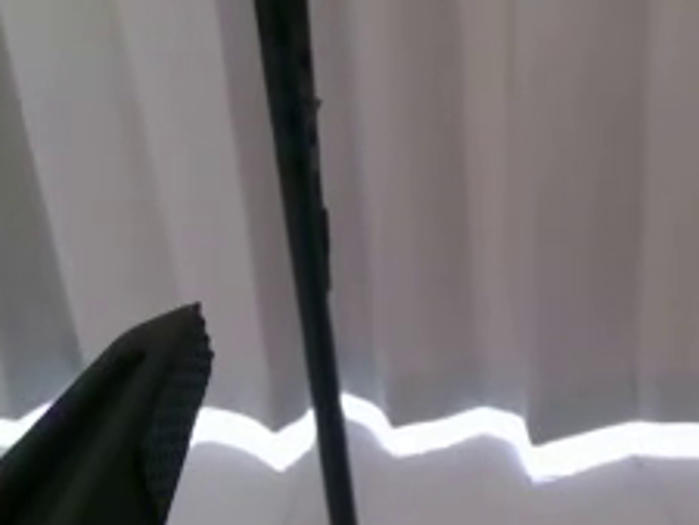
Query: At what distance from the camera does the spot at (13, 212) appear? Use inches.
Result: Roughly 50.4 inches from the viewpoint.
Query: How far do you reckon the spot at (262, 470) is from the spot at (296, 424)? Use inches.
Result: 3.5 inches
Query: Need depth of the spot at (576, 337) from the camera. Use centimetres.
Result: Roughly 122.6 centimetres from the viewpoint.
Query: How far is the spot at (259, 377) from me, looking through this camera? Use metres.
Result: The depth is 1.316 metres.
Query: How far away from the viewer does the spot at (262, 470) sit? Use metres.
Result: Maybe 1.292 metres.
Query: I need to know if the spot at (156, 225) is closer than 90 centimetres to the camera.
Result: no
